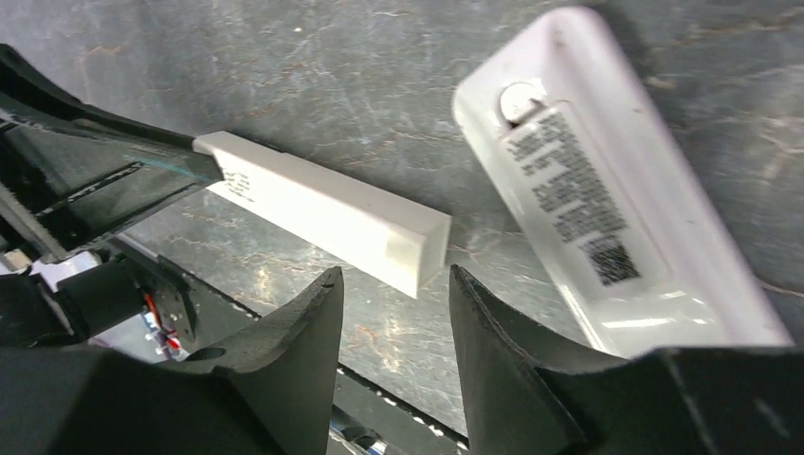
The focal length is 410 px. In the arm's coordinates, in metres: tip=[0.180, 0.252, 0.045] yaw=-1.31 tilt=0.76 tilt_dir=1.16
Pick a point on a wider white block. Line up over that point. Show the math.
Wider white block: pixel (377, 229)
Spot straight below the gripper: (413, 263)
Gap right in the image ~ -0.016 m
Gap up in the image ~ 0.010 m
Image right, in the arm's axes = (cos(yaw), sin(yaw)) = (cos(-1.31), sin(-1.31)) = (0.258, -0.966)
Image up, in the arm's axes = (-sin(yaw), cos(yaw)) = (0.966, 0.258)
Move = gap right * image right + gap up * image up = -0.016 * (0.258, -0.966) + 0.010 * (0.966, 0.258) = (0.006, 0.018) m
Goal = tip + move = (0.180, 0.252) + (0.006, 0.018) = (0.186, 0.270) m
Distance to move = sqrt(0.006**2 + 0.018**2) = 0.019 m
Lined up before the move (within 0.02 m)? 0.019 < 0.02, so yes
